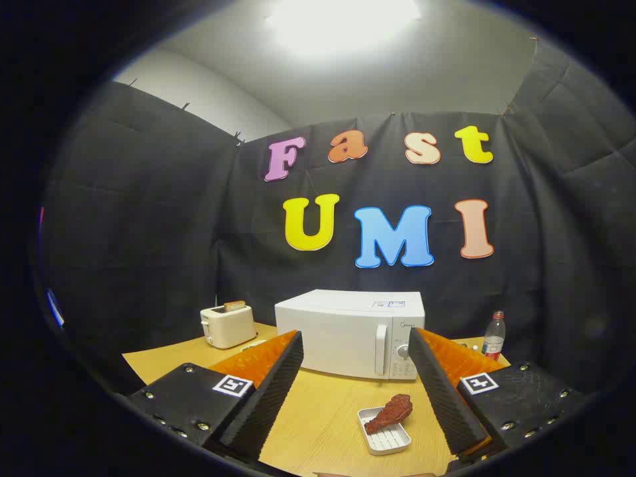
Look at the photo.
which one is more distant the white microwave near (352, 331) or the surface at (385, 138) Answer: the surface at (385, 138)
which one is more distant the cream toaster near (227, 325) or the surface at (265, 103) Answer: the surface at (265, 103)
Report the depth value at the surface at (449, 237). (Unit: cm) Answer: ~78.9cm
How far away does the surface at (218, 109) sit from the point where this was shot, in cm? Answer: ~159.7cm
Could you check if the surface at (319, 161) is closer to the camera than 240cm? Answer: yes
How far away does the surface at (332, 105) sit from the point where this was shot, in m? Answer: ~2.168m
